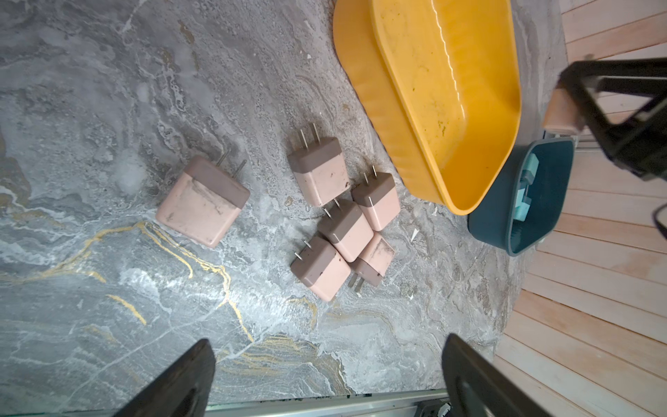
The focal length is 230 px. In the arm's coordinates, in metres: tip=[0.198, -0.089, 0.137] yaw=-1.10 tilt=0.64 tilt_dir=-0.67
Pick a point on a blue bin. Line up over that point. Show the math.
Blue bin: pixel (499, 207)
Going straight down, the gripper lands at: (245, 250)
Error right in the image ≈ 0.343 m
Error up in the image ≈ 0.004 m
Image right, in the arm's axes = (cos(yaw), sin(yaw)) = (cos(-1.10), sin(-1.10)) = (0.454, -0.891)
Image up, in the arm's axes = (-sin(yaw), cos(yaw)) = (0.891, 0.454)
Move = error right × image right + error up × image up = 0.343 × (0.454, -0.891) + 0.004 × (0.891, 0.454) = (0.159, -0.304) m
Target = tip + move = (0.198, -0.089) + (0.159, -0.304) = (0.357, -0.393) m
Length of the move = √(0.159² + (-0.304)²) = 0.343 m
Lined up already (within 0.02 m)? 0.343 ≥ 0.02, so no
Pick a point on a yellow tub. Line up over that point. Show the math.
Yellow tub: pixel (427, 55)
Going straight down, the gripper lands at: (245, 250)
Error right in the image ≈ 0.207 m
Error up in the image ≈ 0.173 m
Image right, in the arm's axes = (cos(yaw), sin(yaw)) = (cos(-1.10), sin(-1.10)) = (0.454, -0.891)
Image up, in the arm's axes = (-sin(yaw), cos(yaw)) = (0.891, 0.454)
Move = error right × image right + error up × image up = 0.207 × (0.454, -0.891) + 0.173 × (0.891, 0.454) = (0.248, -0.106) m
Target = tip + move = (0.198, -0.089) + (0.248, -0.106) = (0.446, -0.195) m
Length of the move = √(0.248² + (-0.106)²) = 0.270 m
Lined up already (within 0.02 m)? 0.270 ≥ 0.02, so no
